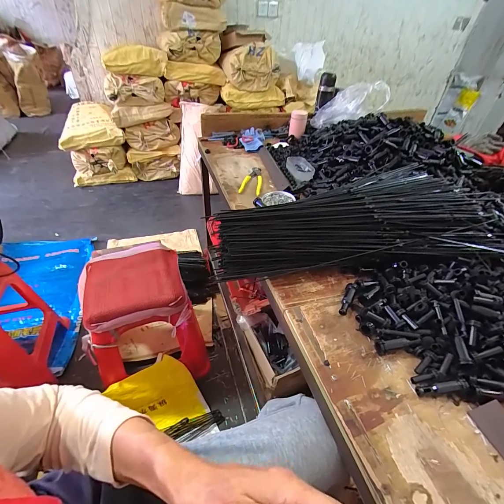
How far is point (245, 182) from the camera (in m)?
0.839
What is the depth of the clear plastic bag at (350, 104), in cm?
104.1
